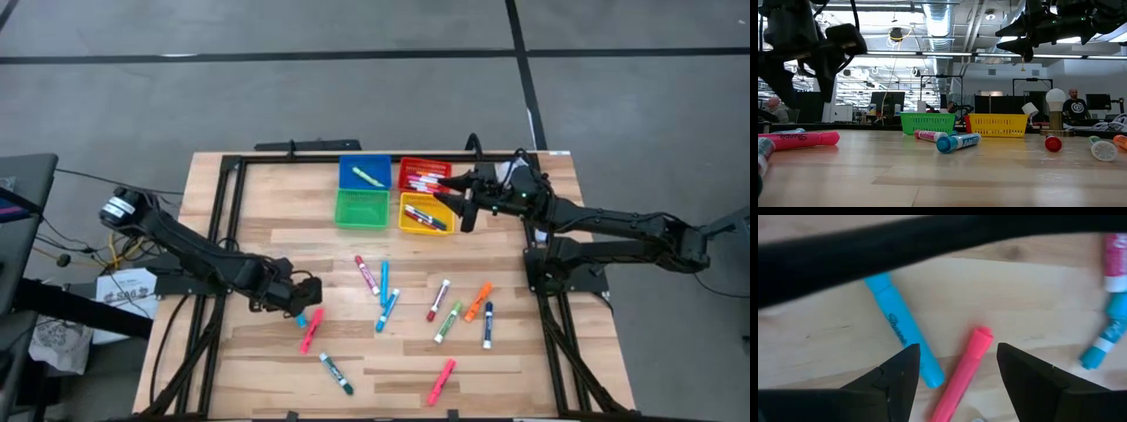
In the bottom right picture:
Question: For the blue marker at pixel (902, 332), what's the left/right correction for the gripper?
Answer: My estimate is 1.6 inches left.

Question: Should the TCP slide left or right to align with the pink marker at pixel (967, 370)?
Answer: Right!

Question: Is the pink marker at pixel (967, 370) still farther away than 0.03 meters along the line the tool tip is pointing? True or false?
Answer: True.

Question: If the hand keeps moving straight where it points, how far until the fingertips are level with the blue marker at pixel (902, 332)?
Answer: Around 1.2 inches to go.

